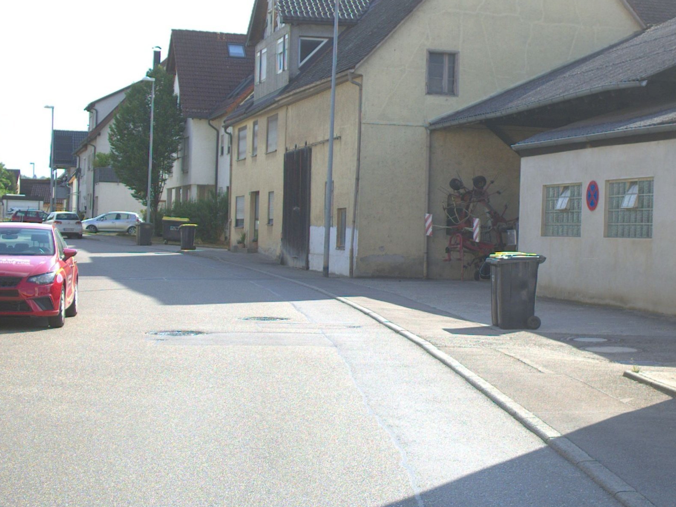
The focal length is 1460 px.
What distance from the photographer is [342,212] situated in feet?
133

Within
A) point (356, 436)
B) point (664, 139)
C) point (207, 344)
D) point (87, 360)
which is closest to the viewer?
point (356, 436)

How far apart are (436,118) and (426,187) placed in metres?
1.94

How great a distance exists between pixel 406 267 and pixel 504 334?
20.7 meters

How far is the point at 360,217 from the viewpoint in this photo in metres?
41.4

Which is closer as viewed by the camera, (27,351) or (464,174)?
(27,351)

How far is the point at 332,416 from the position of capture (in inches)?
448

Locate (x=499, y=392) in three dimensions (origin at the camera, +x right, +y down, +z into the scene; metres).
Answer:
(1.42, 1.21, 12.84)

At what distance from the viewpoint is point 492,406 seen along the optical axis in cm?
1207

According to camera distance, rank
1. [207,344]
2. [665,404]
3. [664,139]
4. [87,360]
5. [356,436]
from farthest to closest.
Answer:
[664,139] → [207,344] → [87,360] → [665,404] → [356,436]

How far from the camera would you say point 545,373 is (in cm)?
1457

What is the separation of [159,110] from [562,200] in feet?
169

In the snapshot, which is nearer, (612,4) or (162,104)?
(612,4)

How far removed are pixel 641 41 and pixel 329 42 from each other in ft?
43.3

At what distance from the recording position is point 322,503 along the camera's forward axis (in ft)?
26.0

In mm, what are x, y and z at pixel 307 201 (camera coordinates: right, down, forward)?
(-988, -1692, 47905)

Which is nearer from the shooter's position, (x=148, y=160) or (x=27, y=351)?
(x=27, y=351)

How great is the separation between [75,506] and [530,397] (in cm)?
560

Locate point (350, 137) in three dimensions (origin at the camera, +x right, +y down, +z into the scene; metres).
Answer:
(0.36, -3.35, 42.65)

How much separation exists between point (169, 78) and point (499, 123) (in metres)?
40.5

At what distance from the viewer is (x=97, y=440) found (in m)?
10.0

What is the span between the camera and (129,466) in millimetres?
8969

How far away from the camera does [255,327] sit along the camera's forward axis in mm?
21087
